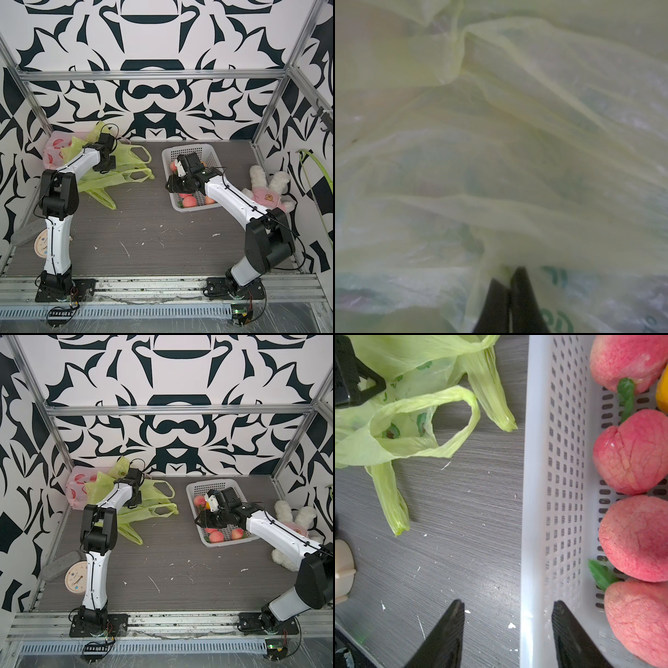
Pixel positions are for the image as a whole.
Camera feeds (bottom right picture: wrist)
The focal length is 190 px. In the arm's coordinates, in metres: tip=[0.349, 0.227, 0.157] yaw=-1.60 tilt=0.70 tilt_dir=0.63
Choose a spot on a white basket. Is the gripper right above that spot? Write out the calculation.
White basket: at (562, 478)
Going straight down, the gripper lands at: (540, 584)
Error right in the image ≈ 0.009 m
Error up in the image ≈ 0.074 m
Image right, in the arm's axes = (cos(yaw), sin(yaw)) = (cos(-1.60), sin(-1.60)) = (-0.029, -1.000)
Image up, in the arm's axes = (-sin(yaw), cos(yaw)) = (1.000, -0.029)
Move = error right · image right + error up · image up = 0.009 · (-0.029, -1.000) + 0.074 · (1.000, -0.029) = (0.074, -0.011) m
Target = tip + move = (0.349, 0.227) + (0.074, -0.011) = (0.423, 0.216) m
Length of the move = √(0.074² + (-0.011)²) = 0.075 m
Lined up (within 0.02 m)? 0.075 ≥ 0.02, so no
